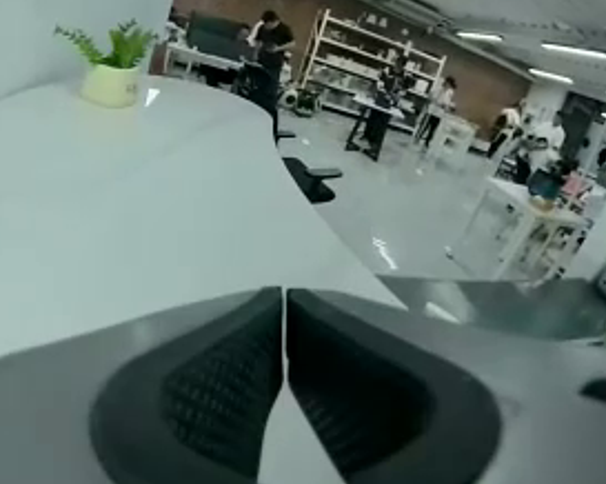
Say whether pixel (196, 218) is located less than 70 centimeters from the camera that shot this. yes
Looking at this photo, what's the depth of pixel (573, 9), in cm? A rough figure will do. 278 centimeters
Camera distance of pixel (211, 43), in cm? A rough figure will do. 325 centimeters
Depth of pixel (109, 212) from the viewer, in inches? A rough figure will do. 13 inches
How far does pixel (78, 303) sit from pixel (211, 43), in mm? 3860 millimeters
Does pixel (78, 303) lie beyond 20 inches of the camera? no
